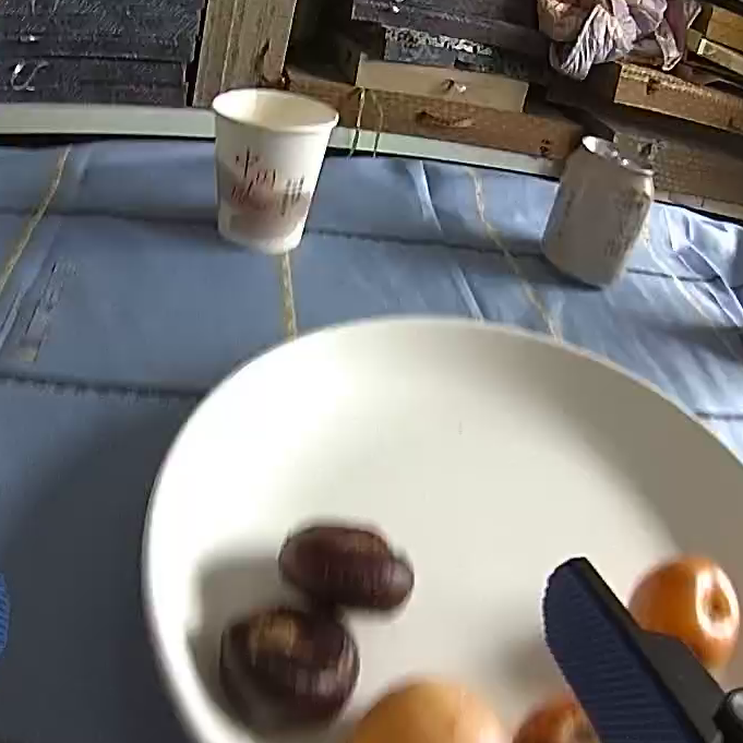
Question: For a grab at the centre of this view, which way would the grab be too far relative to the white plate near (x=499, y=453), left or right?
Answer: left

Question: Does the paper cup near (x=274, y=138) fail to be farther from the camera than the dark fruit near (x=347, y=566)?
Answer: no

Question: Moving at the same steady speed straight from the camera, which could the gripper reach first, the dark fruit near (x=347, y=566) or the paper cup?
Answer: the dark fruit

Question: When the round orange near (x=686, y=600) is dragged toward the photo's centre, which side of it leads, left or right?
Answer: left

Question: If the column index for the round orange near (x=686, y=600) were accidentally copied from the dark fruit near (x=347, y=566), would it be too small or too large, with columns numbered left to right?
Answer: too small

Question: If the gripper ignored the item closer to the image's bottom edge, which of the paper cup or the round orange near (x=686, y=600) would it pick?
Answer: the paper cup

